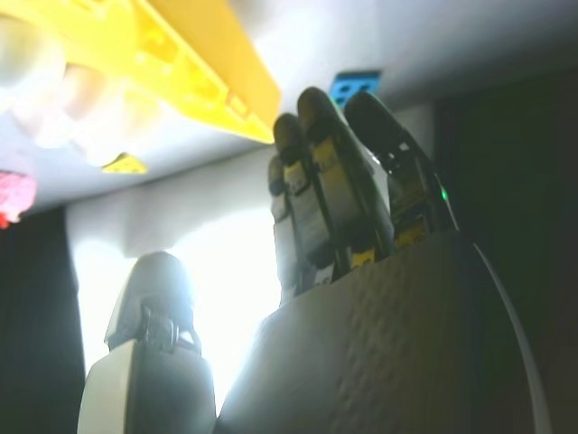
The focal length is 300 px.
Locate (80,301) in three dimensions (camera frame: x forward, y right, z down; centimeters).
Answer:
(51.8, -40.1, 12.5)

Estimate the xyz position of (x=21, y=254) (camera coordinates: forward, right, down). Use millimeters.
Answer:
(569, -563, 47)

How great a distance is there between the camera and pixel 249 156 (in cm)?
44.1

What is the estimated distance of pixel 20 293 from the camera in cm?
56.1

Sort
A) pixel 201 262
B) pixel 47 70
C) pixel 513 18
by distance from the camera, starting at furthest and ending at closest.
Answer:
pixel 201 262 > pixel 513 18 > pixel 47 70

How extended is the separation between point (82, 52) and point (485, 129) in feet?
1.437

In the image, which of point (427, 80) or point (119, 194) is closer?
point (427, 80)

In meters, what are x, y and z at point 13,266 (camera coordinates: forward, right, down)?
(0.569, -0.578, 0.070)

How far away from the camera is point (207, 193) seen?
454 millimetres

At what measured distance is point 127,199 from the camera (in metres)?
0.498

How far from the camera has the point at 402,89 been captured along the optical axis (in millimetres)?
365

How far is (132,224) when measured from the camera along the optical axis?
0.496 metres

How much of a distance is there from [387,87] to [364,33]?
0.352 feet

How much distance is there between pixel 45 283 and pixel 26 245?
0.300 feet

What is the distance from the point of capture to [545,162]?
38.0 centimetres

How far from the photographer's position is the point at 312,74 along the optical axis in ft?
0.969

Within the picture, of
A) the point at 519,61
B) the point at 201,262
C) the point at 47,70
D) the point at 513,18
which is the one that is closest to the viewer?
the point at 47,70

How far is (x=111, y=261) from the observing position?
509 mm

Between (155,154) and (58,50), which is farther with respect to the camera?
(155,154)

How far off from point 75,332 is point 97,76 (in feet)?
1.710

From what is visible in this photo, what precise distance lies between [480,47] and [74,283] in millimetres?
698

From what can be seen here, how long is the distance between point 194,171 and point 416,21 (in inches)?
13.87
